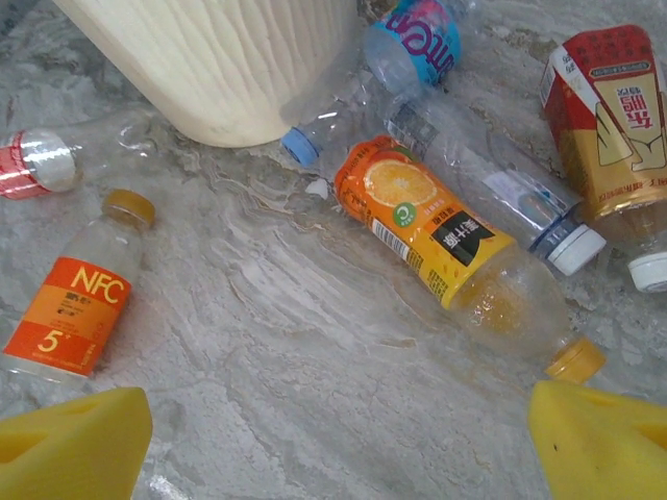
Suppose a fan blew on the red-labelled bottle at (604,115) from the side that faces the centre of the picture. Which way would it get pushed, left or right? right
To keep the blue-labelled bottle at (417,36) from colliding with the yellow cap at (576,360), which sideways direction in the image should it not be moved, left or right? right
To push the blue-labelled bottle at (417,36) closer to the yellow cap at (576,360), which way in the camera image should the gripper shove it, right or left? right
After applying np.flipud to the image, which would appear lower, the blue-labelled bottle at (417,36) or the yellow cap at (576,360)? the blue-labelled bottle
If a laser pointer held at the red-labelled bottle at (604,115) put its dot on the orange-labelled NFC bottle at (73,307), in which direction across the image was it shining, right or left? left
